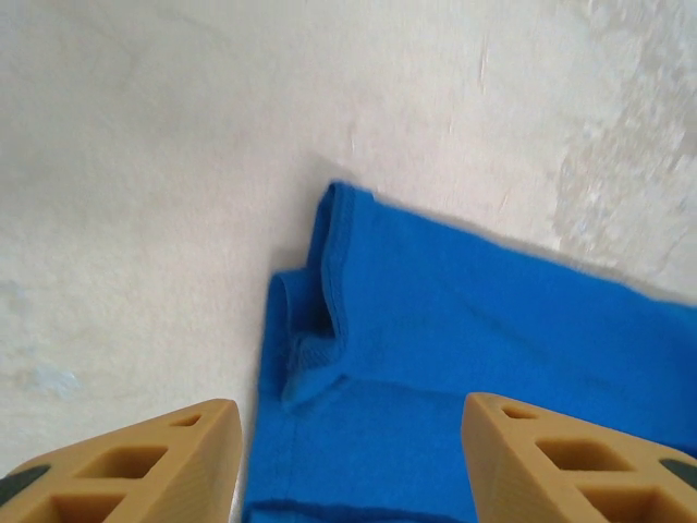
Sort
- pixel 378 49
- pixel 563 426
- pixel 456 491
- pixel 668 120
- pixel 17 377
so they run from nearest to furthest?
1. pixel 563 426
2. pixel 17 377
3. pixel 378 49
4. pixel 456 491
5. pixel 668 120

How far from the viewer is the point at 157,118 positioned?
0.483 feet

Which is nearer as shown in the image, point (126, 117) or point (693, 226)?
point (126, 117)

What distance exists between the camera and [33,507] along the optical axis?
0.182 ft

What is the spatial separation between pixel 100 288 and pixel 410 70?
0.15 meters

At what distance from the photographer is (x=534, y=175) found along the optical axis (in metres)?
0.22

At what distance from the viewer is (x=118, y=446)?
0.07 metres

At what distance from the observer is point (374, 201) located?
172 millimetres

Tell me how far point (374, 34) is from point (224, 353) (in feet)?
0.47

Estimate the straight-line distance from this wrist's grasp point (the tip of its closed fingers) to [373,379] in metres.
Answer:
0.09

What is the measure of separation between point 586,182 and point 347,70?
149 mm

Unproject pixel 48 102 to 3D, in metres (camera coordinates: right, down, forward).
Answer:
(-0.095, -0.050, 0.135)

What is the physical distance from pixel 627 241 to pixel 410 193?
153mm

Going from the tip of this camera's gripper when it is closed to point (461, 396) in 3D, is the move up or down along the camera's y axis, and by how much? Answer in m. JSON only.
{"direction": "down", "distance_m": 0.031}

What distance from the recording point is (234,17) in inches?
6.09

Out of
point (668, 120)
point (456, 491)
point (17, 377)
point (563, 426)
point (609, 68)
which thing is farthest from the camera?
point (668, 120)

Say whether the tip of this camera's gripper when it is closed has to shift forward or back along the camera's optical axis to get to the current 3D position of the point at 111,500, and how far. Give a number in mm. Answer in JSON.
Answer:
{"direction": "back", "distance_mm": 35}

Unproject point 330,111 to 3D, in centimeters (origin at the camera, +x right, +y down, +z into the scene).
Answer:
(-0.5, -5.9, 17.2)

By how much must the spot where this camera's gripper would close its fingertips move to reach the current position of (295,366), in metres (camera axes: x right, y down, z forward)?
(-0.018, 0.004, 0.056)

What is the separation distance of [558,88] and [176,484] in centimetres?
24.0

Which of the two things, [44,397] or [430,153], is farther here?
[430,153]

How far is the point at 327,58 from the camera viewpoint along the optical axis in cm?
16.9

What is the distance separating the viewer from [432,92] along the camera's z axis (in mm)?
190

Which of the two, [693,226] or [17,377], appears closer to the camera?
[17,377]

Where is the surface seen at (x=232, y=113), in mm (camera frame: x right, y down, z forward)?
(-41, -54, 157)

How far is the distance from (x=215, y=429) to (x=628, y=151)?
0.27 metres

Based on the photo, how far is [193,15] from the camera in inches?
5.87
